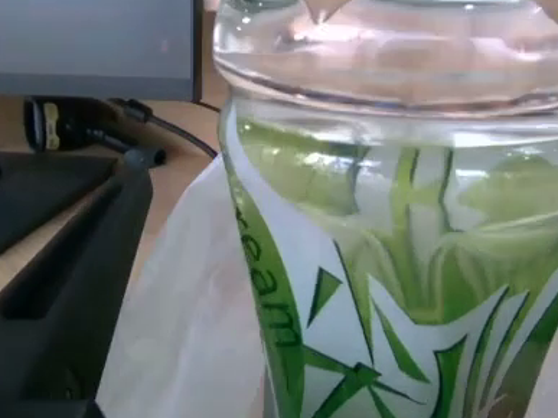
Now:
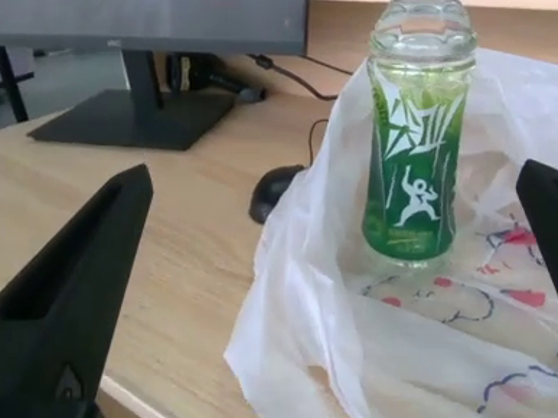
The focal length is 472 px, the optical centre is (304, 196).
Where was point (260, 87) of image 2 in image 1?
[156, 146]
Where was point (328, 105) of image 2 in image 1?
hidden
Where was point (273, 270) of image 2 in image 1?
out of view
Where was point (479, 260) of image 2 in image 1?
out of view
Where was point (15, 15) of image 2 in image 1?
out of view
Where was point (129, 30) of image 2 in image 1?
out of view
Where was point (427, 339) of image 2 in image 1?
out of view
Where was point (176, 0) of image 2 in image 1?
out of view
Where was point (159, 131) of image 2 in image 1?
out of view
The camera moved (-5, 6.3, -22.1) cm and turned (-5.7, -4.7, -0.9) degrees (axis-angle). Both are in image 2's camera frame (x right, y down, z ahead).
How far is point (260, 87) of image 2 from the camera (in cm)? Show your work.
Same point in image 1: (156, 146)
Lens distortion: small
Without the rotation = (156, 146) rotated by (5.7, 4.7, 0.9) degrees = (197, 97)
Parallax in x = 197 - 260 = -63 px
Pixels from centre = 197 - 304 = -107 px
Depth = (focal length · move right - pixels from centre · move ahead) / parallax = (472 · (-5) - (-107) · (-22.1)) / (-63) = (-2360 - 2364.7) / (-63) = -4724.7 / (-63) = 75.0 cm
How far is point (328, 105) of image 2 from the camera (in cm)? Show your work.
Same point in image 1: hidden, so can't triangulate
Depth by eye ≈ 69.6 cm
